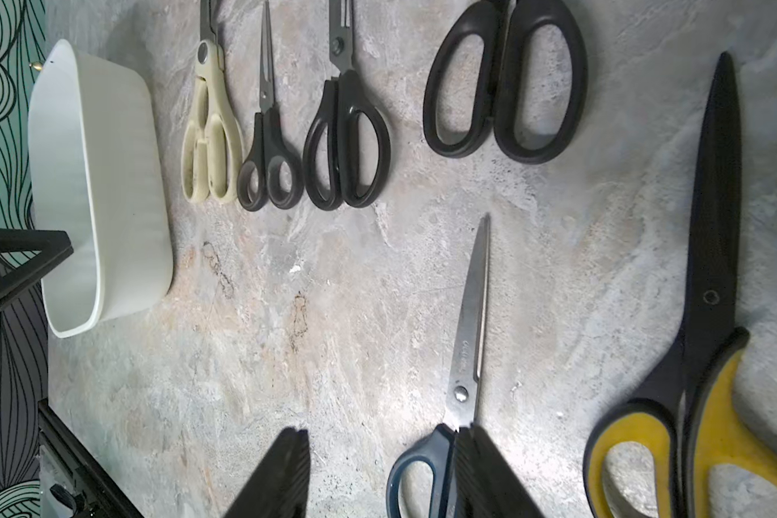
(1) Is the small black scissors at x=343, y=104 the wrong answer to 'which is more to the right in this image, the small black scissors at x=343, y=104 or the yellow-black scissors at x=676, y=416?'
Solution: yes
(2) Sorting the small black scissors at x=343, y=104 and the yellow-black scissors at x=676, y=416 by pixel x in descending order, which comes first, the yellow-black scissors at x=676, y=416 or the small black scissors at x=343, y=104?
Solution: the yellow-black scissors
(3) Picture a shutter sliding up over the image from the bottom. Which gets covered first: the blue-handled scissors at x=434, y=452 or the small black scissors at x=343, y=104?
Solution: the blue-handled scissors
